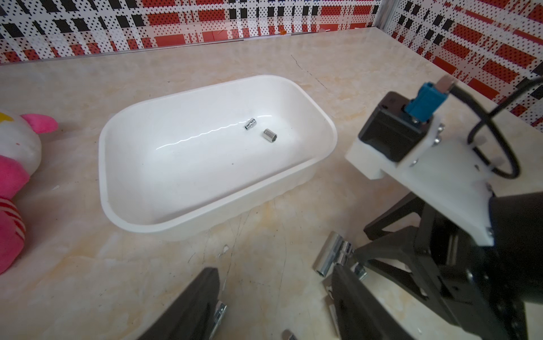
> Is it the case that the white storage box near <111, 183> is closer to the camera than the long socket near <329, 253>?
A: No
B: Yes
B
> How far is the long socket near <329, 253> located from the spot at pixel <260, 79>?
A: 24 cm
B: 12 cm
A
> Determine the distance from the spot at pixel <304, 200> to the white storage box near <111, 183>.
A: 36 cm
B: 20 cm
B
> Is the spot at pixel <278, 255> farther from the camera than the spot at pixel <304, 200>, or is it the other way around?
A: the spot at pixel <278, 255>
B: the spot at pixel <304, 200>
B
